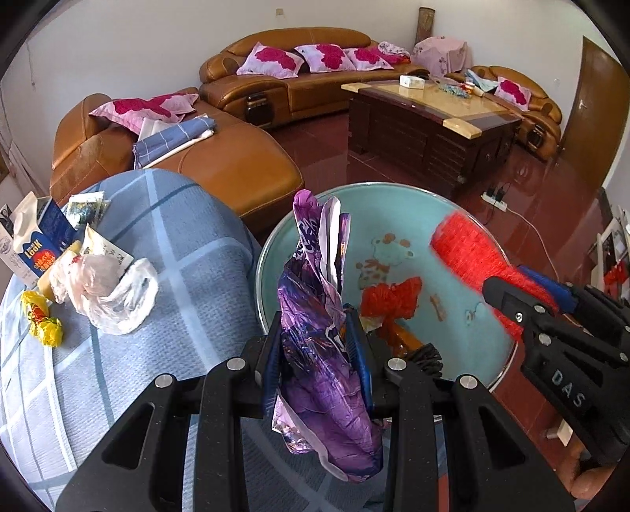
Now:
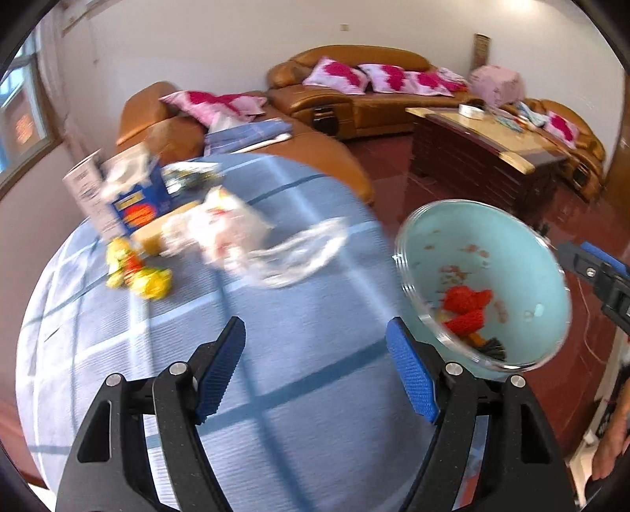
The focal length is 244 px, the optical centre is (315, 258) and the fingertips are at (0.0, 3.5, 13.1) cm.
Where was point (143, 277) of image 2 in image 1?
[42, 329]
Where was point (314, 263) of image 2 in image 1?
[143, 307]
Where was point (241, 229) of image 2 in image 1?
[90, 275]
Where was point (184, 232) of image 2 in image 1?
[61, 280]
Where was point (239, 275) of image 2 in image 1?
[97, 322]
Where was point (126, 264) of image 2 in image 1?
[33, 316]
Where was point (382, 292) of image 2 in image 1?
[207, 335]
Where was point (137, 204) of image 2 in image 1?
[39, 250]
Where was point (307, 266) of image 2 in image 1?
[140, 311]
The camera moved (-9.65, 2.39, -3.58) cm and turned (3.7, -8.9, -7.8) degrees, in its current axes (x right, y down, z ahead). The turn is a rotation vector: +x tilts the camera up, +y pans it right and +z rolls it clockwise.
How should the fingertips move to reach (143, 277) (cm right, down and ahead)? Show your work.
Match in image 1: (42, 329)
Lens distortion: too large to triangulate
Depth ≈ 18.1 cm
Right of the camera ≈ -15.7 cm
Down from the camera ≈ 1.7 cm
From the fingertips = (right, down, depth) − fingertips = (-15.7, 1.7, 18.1) − (0.0, 3.5, 13.1) = (-15.7, -1.8, 5.0) cm
Is that point where the fingertips would close? no
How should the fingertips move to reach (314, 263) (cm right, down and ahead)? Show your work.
Match in image 1: (143, 307)
Lens distortion: too large to triangulate
Depth ≈ 18.1 cm
Right of the camera = (x − centre x) × depth / focal length = (314 − 315) × 18.1 / 244 = -0.1 cm
Down from the camera = (y − centre y) × depth / focal length = (263 − 258) × 18.1 / 244 = 0.4 cm
From the fingertips = (right, down, depth) − fingertips = (-0.1, 0.4, 18.1) − (0.0, 3.5, 13.1) = (-0.1, -3.1, 5.0) cm
Is that point where the fingertips would close? no
